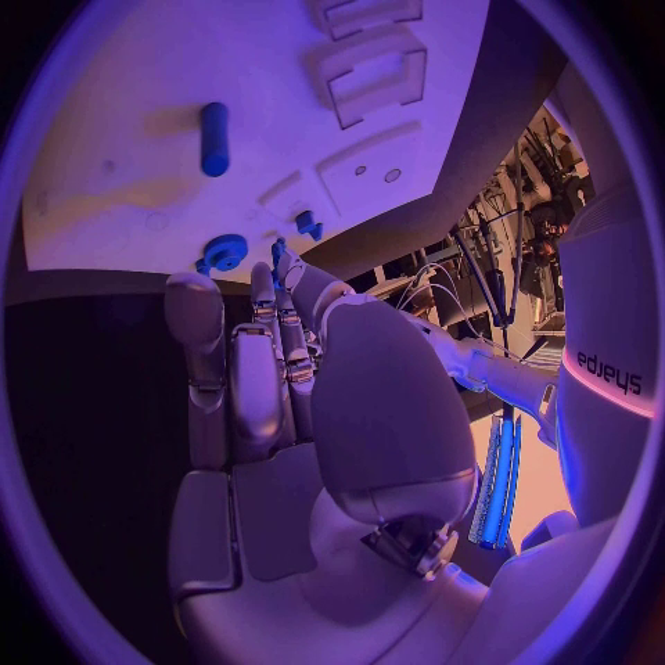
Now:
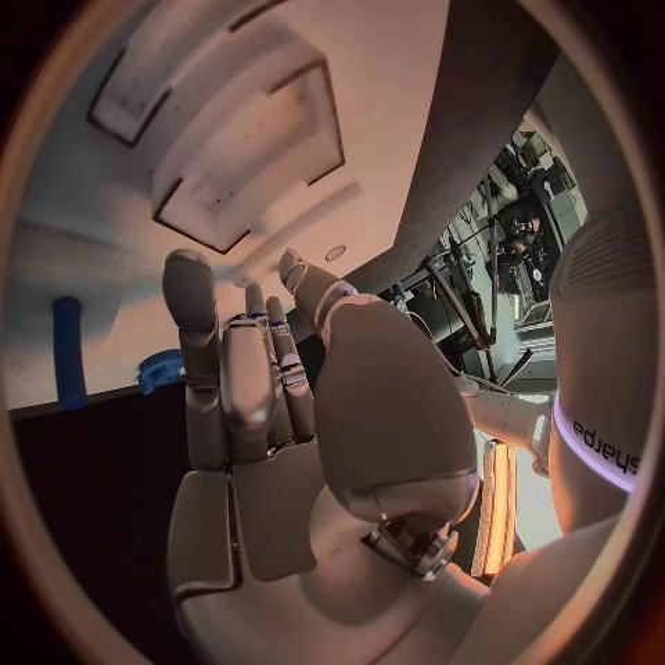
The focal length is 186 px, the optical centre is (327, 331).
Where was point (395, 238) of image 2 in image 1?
[434, 186]
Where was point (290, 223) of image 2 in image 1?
[371, 136]
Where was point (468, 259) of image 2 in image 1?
[495, 246]
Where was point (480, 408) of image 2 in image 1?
[493, 370]
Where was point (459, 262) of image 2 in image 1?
[486, 241]
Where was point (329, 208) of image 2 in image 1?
[398, 133]
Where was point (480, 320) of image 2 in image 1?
[500, 298]
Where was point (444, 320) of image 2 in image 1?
[467, 297]
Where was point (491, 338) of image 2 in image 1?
[509, 318]
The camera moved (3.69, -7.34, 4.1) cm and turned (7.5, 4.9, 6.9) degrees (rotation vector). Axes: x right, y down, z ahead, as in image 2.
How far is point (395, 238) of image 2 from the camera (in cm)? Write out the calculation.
In image 1: (434, 186)
Lens distortion: too large to triangulate
Depth by eye ~ 24.2 cm
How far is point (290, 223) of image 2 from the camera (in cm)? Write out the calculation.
In image 1: (371, 136)
Lens distortion: too large to triangulate
Depth by eye ~ 11.5 cm
